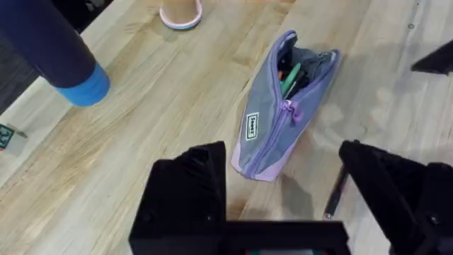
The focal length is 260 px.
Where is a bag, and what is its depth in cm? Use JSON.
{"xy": [277, 116], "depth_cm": 32.4}
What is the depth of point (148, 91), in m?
0.44
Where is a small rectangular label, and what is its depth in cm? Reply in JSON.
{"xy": [252, 117], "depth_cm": 36.4}
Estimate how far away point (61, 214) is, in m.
0.36
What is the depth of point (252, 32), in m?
0.49
